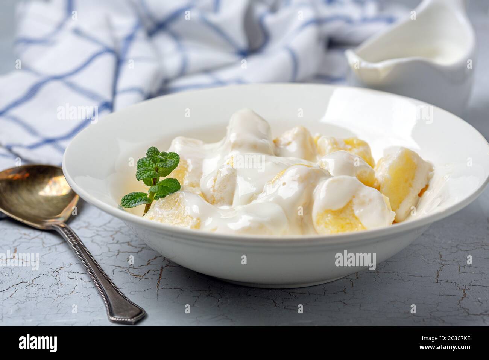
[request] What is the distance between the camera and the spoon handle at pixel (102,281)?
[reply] Maybe 41.1 cm.
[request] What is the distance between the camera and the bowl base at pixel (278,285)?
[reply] Maybe 40.3 cm.
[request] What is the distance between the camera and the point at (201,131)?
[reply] Maybe 51.7 cm.
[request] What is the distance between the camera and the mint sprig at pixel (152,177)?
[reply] Maybe 43.6 cm.
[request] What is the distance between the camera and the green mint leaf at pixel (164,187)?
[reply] Maybe 42.2 cm.
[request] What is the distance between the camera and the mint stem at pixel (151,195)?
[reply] Maybe 42.8 cm.
